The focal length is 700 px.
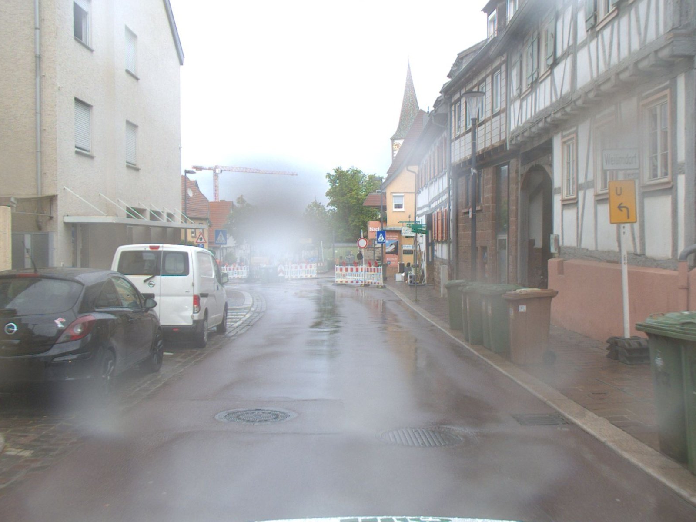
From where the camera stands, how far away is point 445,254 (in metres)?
29.2

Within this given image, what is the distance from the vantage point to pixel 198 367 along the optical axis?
10.7 metres

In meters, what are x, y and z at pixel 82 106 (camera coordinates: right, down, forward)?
(-7.17, -3.98, 19.07)

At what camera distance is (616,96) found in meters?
12.3

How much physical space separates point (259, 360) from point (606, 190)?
6.98 metres

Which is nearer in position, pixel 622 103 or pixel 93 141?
pixel 622 103

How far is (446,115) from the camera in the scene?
27.4 meters

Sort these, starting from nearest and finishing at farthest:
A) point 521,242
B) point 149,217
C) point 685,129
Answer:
point 685,129 < point 521,242 < point 149,217

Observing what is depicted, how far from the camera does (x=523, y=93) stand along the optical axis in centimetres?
1808

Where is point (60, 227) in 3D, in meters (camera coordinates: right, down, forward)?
(-7.07, -0.78, 17.38)

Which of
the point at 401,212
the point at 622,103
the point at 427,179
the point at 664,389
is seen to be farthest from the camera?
the point at 401,212

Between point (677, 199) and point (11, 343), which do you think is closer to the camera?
point (11, 343)

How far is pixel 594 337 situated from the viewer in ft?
43.5

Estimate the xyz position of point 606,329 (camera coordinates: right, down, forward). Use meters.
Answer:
(4.68, 1.18, 12.64)

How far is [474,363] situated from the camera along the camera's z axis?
10.9 metres

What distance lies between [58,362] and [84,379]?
31cm

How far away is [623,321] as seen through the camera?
11.9 metres

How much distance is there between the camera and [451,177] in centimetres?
2669

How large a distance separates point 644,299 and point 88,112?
50.1ft

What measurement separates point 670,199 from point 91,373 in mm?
8221

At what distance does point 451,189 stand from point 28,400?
21903 millimetres

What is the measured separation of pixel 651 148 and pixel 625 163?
499 mm
